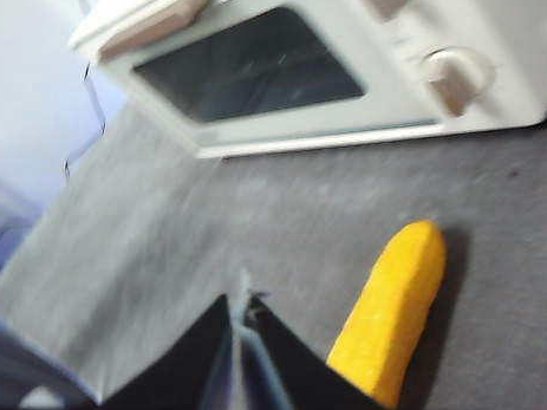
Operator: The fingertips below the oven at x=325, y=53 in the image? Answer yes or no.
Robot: yes
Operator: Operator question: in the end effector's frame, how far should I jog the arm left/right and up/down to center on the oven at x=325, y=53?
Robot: 5.4 cm to the right and 4.0 cm up
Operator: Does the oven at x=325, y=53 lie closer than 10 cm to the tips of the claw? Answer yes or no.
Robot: no
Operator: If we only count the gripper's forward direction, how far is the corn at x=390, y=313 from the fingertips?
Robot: 13.7 cm
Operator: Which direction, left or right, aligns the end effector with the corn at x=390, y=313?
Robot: right
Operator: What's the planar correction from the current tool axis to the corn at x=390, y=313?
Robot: 8.3 cm to the right and 9.0 cm down
